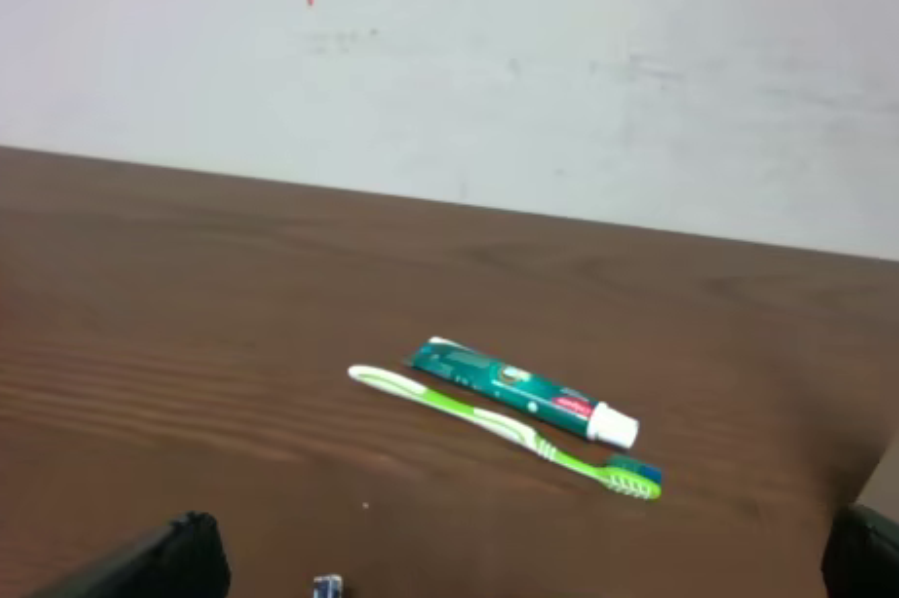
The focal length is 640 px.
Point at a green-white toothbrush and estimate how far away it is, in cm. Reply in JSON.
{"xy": [628, 478], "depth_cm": 32.3}
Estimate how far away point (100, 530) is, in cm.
27.0
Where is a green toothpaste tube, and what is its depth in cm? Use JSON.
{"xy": [547, 400], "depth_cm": 35.3}
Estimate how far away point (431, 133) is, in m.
0.583
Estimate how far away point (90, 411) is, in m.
0.328
